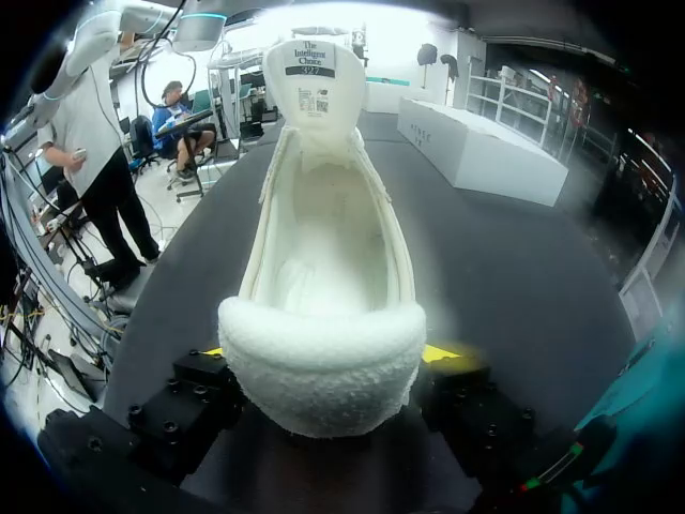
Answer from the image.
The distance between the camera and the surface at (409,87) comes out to 743 mm.
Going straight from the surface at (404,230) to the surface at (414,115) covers 372 mm.
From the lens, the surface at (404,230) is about 229 mm away.
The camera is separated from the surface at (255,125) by 1910 mm.
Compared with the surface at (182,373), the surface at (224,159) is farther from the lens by 1548 mm.
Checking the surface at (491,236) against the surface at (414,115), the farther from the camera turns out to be the surface at (414,115).
